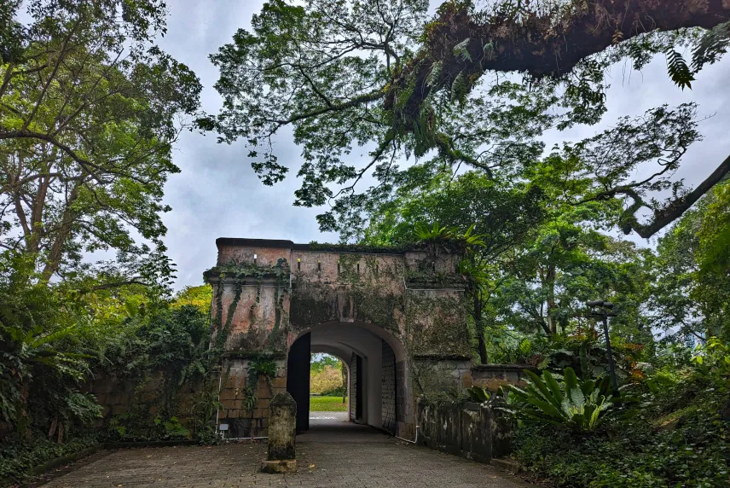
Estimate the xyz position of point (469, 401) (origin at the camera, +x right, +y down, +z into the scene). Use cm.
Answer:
(185, 278, 816)

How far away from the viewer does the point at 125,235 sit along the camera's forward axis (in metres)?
13.5

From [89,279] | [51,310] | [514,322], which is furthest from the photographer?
[514,322]

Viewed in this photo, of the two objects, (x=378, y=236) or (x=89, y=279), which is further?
(x=378, y=236)

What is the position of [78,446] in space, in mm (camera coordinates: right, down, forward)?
(-5045, 3560, 8102)

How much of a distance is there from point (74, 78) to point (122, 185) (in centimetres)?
476

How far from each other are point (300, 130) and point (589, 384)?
26.4 feet

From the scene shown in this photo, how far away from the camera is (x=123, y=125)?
43.3 feet

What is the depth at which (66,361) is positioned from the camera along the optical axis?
8039mm

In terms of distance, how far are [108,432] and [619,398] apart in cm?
965

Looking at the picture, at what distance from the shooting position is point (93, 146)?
11016 millimetres

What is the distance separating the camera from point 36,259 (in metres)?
9.27

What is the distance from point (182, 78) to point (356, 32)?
379 cm

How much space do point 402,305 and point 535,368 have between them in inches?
137

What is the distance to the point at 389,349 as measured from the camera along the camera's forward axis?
43.3 ft

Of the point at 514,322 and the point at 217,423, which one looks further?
the point at 514,322

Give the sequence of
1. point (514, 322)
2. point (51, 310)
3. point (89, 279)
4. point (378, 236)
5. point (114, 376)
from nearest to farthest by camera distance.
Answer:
point (51, 310) → point (114, 376) → point (89, 279) → point (514, 322) → point (378, 236)

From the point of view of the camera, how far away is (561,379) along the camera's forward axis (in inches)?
333

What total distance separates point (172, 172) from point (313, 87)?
12.4ft

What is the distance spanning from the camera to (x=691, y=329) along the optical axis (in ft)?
51.1

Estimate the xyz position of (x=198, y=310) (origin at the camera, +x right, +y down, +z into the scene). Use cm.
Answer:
(-421, 169, 1162)

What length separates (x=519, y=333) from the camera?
62.7ft

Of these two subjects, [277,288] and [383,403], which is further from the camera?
[383,403]
